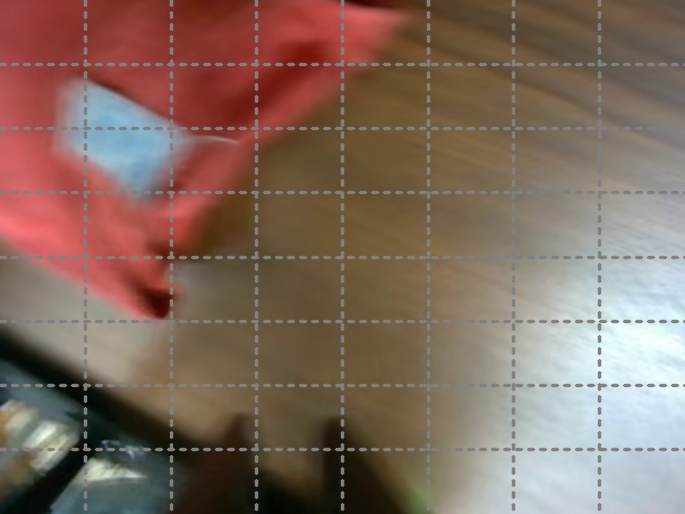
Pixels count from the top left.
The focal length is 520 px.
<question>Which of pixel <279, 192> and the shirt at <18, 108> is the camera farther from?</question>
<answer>Probably pixel <279, 192>.</answer>
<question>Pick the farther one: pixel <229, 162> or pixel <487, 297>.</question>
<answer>Pixel <487, 297> lies farther out.</answer>
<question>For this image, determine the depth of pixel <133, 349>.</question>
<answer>About 342 mm.</answer>
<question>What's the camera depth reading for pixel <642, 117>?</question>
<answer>About 158 mm.</answer>
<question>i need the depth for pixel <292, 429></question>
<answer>It's about 322 mm away.</answer>
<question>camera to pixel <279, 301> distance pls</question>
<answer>It's about 260 mm away.</answer>
